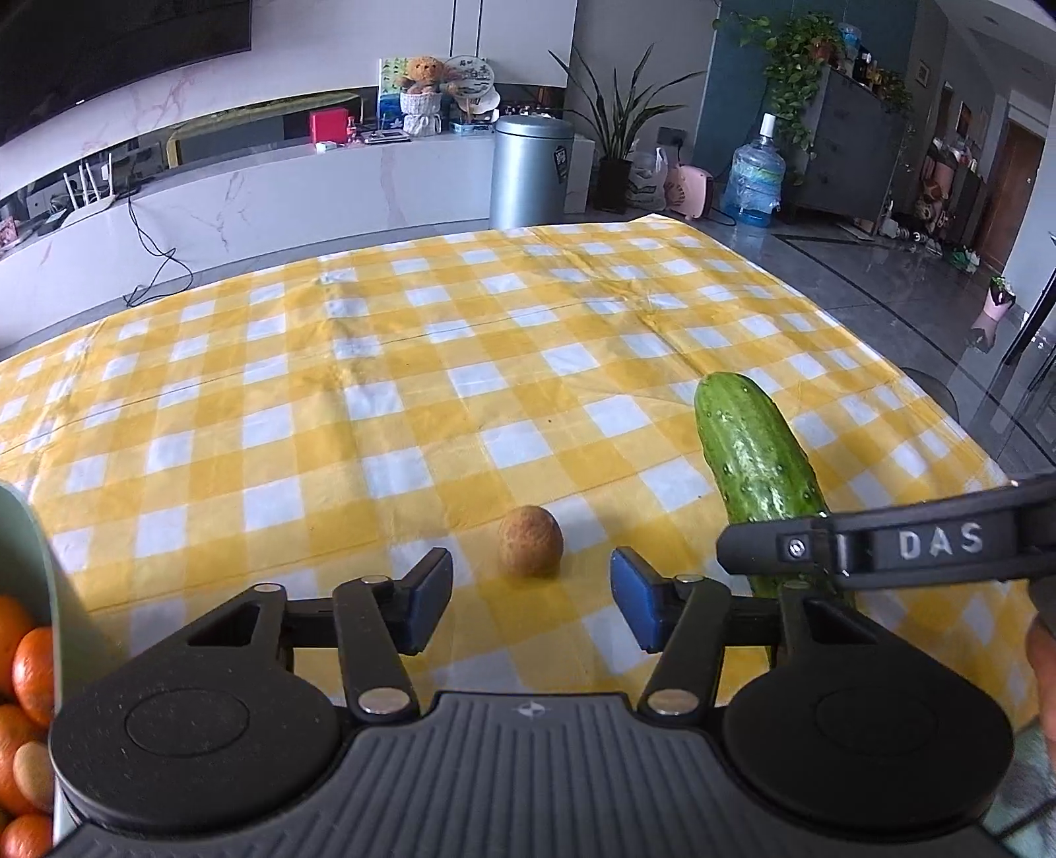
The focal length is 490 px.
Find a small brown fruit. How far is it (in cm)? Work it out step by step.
Location: (530, 552)
Opposite edges: (531, 505), (531, 578)
Span in pixels = 578 - 505 = 73 px
True span: about 2.9 cm
Depth = focal length * true span / span in pixels = 490 * 2.9 / 73 = 19.5 cm
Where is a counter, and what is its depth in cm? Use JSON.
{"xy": [278, 369], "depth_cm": 28.1}
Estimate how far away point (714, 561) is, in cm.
20.9
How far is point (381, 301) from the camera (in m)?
0.347
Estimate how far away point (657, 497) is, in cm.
23.4
